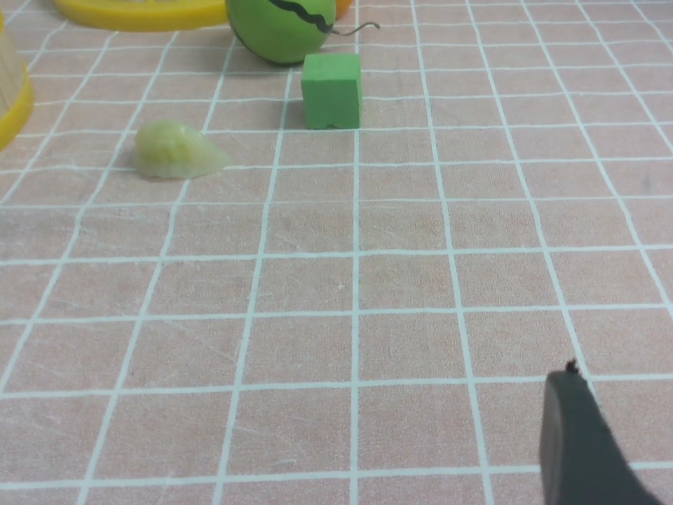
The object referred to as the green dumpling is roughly 2.0 in long.
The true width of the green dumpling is 1.3 in.
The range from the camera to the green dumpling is 14.6 in.
